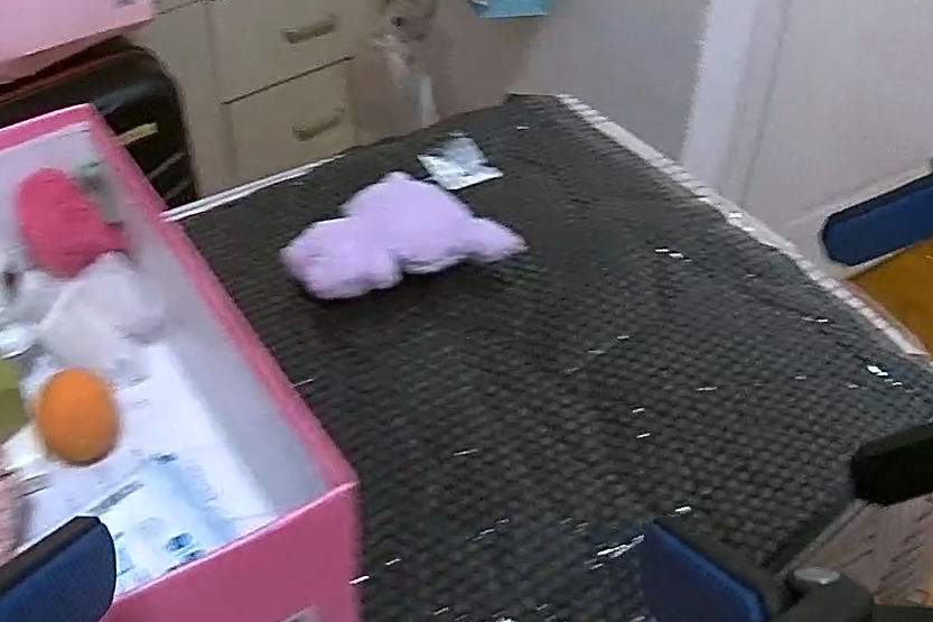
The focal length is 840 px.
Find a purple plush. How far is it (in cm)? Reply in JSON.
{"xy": [393, 239], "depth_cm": 44.5}
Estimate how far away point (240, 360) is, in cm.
29.8
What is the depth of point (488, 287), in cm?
46.4
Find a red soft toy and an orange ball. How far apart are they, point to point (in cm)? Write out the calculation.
Red soft toy: pixel (63, 222), depth ≈ 40.2 cm
Orange ball: pixel (76, 415), depth ≈ 36.0 cm
Offset in the image plane ≈ 9.6 cm
Depth offset = 40.2 − 36.0 = 4.2 cm
Distance = √(offset in the image plane² + depth offset²) = √(9.6² + 4.2²) = 10.5 cm
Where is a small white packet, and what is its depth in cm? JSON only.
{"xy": [457, 163], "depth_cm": 55.0}
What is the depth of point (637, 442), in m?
0.382
